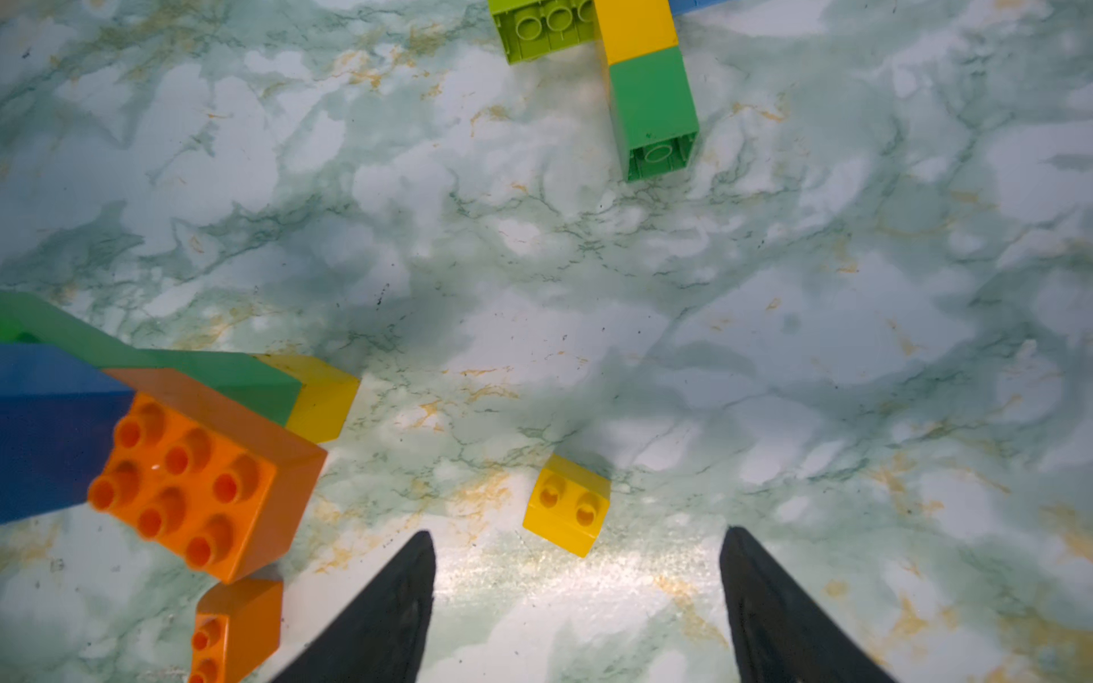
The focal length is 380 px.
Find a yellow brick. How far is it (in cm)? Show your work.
Position in the image: (571, 496)
Edge pixels: (534, 489), (602, 522)
Size in the image = sqrt((602 - 534)^2 + (522 - 489)^2) = 76 px
True size: about 3.1 cm
Depth = focal length * true size / size in the image = 380 * 3.1 / 76 = 15.5 cm
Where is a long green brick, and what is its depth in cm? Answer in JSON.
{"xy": [654, 117], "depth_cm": 16.6}
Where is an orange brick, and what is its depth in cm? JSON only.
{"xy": [210, 475], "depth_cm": 10.0}
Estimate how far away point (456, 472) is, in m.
0.193
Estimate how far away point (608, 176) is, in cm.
19.9
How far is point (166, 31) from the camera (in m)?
0.235
